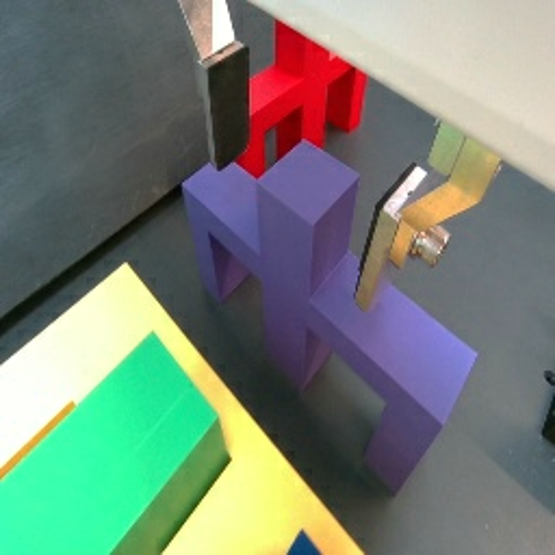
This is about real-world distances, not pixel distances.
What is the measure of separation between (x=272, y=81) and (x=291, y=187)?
0.143m

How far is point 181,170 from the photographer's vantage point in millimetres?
285

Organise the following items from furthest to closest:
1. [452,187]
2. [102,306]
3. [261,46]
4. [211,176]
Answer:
[261,46]
[211,176]
[102,306]
[452,187]

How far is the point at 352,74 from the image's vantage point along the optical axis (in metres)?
0.303

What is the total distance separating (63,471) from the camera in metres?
0.100

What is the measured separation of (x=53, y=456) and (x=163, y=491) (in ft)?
0.115

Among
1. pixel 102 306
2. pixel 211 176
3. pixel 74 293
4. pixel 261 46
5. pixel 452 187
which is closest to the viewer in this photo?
pixel 452 187

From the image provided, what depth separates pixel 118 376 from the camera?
0.377 ft

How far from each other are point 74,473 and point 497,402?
212mm

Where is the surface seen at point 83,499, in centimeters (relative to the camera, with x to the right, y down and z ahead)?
(-5.4, 4.7, 9.6)

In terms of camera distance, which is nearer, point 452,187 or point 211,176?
point 452,187

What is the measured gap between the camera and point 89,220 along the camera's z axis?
24.7cm

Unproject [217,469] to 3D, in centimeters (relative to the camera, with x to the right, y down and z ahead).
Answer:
(-2.0, 5.3, 12.6)

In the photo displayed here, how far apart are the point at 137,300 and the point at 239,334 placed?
73 millimetres

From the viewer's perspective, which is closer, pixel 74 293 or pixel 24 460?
pixel 24 460

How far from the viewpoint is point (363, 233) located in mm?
266

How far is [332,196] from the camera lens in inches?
5.18

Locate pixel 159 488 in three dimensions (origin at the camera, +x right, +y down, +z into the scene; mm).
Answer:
(-32, 46, 98)

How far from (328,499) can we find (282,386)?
0.172 feet

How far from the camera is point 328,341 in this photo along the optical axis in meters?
0.153

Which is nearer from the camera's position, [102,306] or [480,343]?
[102,306]

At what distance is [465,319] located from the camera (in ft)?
0.733

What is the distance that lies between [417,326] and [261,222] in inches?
2.89
